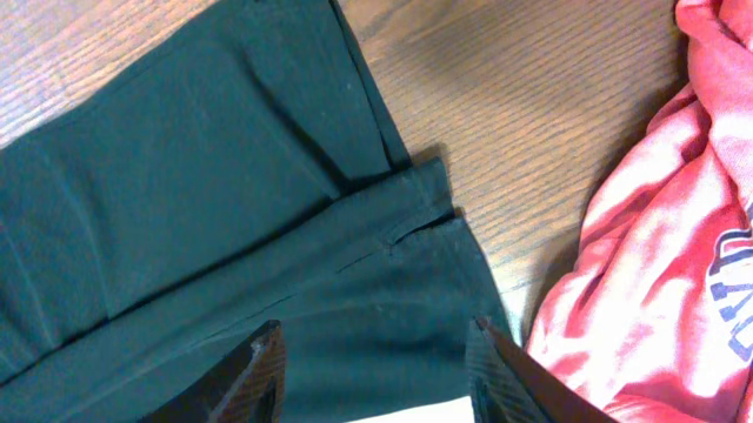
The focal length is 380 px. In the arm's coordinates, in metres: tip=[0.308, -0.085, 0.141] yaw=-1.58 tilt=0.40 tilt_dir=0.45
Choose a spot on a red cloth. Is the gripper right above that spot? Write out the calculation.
Red cloth: pixel (641, 335)
Where the gripper would land: (418, 248)
Offset right in the image ≈ 0.125 m
Offset up in the image ≈ -0.043 m
Image right, in the arm's axes = (cos(yaw), sin(yaw)) = (cos(-1.58), sin(-1.58)) = (-0.009, -1.000)
Image up, in the arm's axes = (-sin(yaw), cos(yaw)) = (1.000, -0.009)
Move = offset right × image right + offset up × image up = 0.125 × (-0.009, -1.000) + (-0.043) × (1.000, -0.009) = (-0.044, -0.125) m
Target = tip + move = (0.308, -0.085) + (-0.044, -0.125) = (0.264, -0.210) m
Distance to move = √((-0.044)² + (-0.125)²) = 0.133 m
Lined up (within 0.02 m)? 0.133 ≥ 0.02, so no
